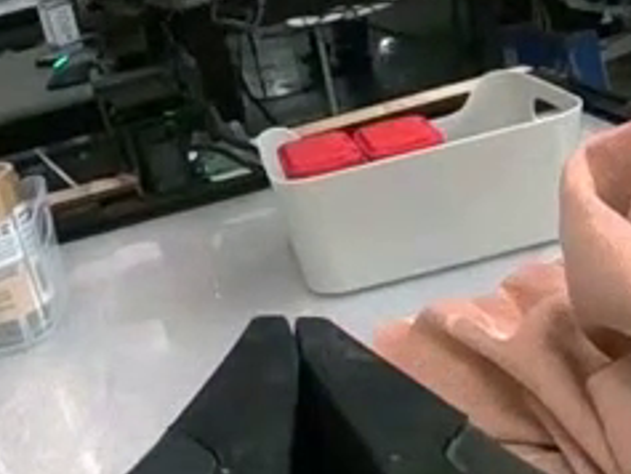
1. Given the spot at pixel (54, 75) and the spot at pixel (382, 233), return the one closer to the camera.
spot at pixel (382, 233)
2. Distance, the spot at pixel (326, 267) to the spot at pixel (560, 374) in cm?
25.1
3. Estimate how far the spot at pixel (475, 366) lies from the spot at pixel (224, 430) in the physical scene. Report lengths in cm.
28.5
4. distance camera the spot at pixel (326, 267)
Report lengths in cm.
54.2
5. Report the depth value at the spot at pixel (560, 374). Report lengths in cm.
30.4
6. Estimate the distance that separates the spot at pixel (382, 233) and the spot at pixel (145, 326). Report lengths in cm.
16.6
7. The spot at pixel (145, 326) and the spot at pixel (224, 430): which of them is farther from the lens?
spot at pixel (145, 326)
